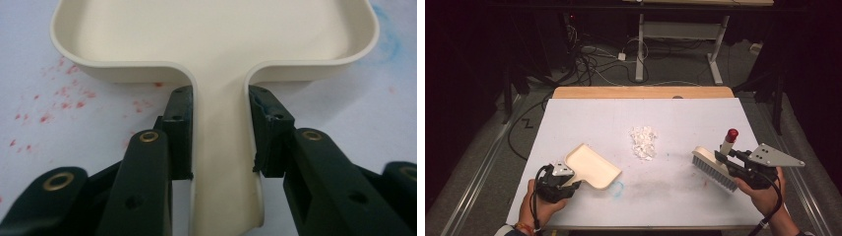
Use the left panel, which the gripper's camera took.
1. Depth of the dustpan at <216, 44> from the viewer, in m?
About 0.124 m
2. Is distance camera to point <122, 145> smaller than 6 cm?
Nope
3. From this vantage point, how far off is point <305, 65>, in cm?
About 9.5 cm
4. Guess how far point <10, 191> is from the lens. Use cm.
About 13.0 cm
